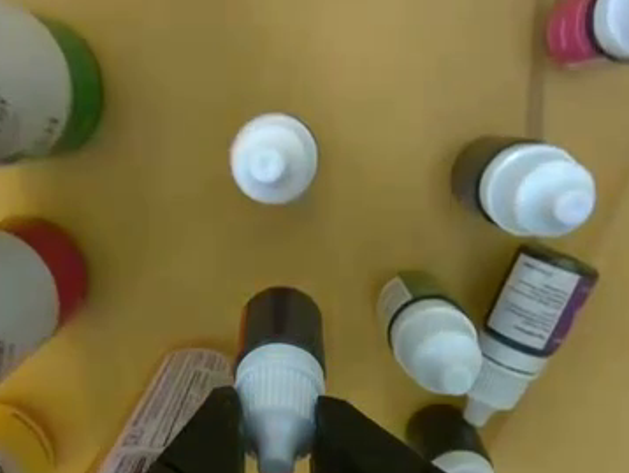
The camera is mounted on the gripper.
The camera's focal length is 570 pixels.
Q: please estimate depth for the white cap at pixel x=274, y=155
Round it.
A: About 0.10 meters from the camera.
